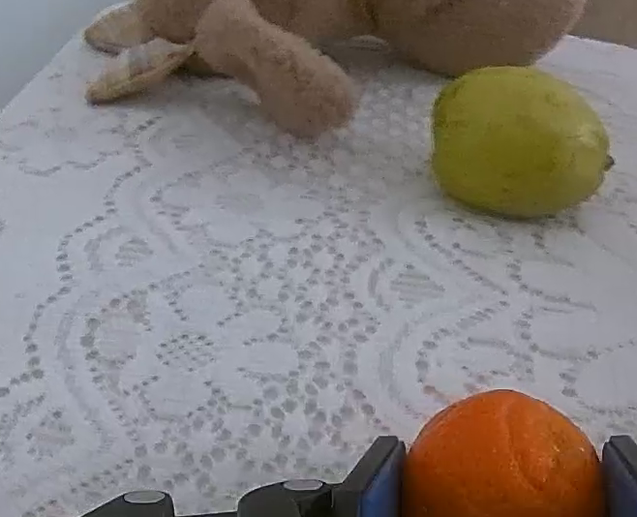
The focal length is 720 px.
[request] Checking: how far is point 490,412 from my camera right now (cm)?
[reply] 12.7 cm
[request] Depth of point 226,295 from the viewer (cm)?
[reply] 22.4 cm
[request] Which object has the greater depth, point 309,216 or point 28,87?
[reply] point 28,87
